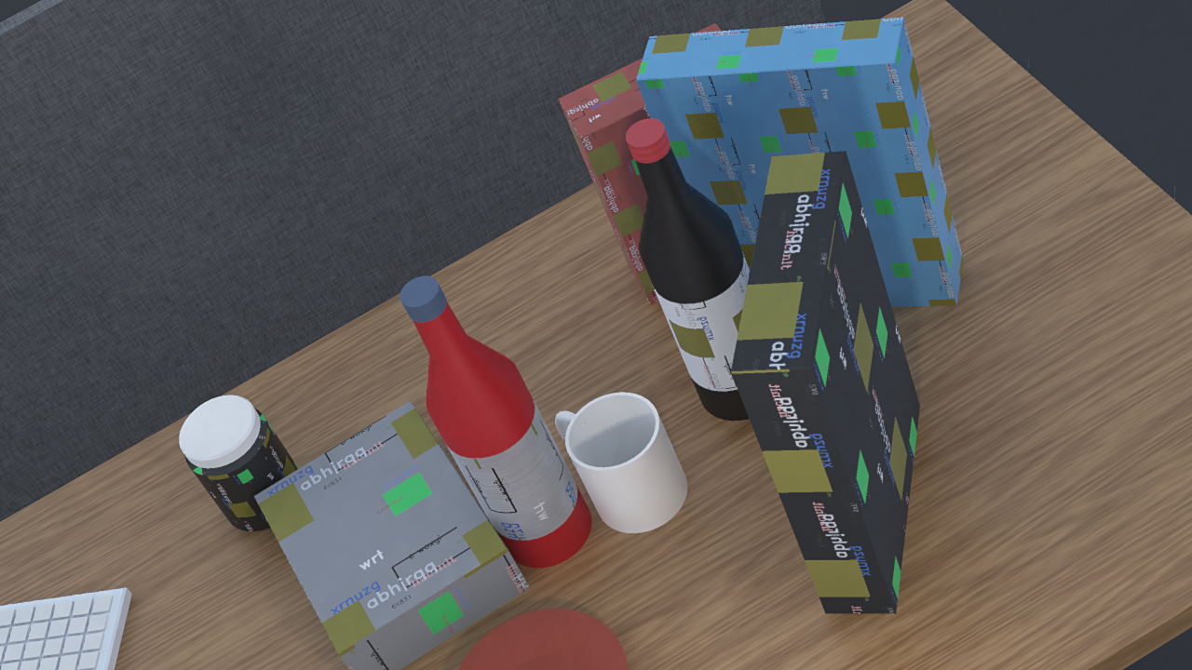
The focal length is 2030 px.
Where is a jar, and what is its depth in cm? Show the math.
Pixel: (235, 457)
Endpoints: (205, 488), (277, 435)
Size in pixels = √((277 - 205)² + (488 - 435)²) = 89 px
Actual size ≈ 7.4 cm
Distance from the camera = focal length · actual size / size in pixels = 2030 · 7.4 / 89 = 168.8 cm
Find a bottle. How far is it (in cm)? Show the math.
Pixel: (692, 269)
Endpoints: (653, 286), (741, 250)
Size in pixels = √((741 - 653)² + (286 - 250)²) = 95 px
Actual size ≈ 7.5 cm
Distance from the camera = focal length · actual size / size in pixels = 2030 · 7.5 / 95 = 160.3 cm
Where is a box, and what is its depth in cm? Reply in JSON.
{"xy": [812, 109], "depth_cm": 156.6}
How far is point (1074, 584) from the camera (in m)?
1.499
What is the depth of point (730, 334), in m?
1.620
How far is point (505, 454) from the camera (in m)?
1.550
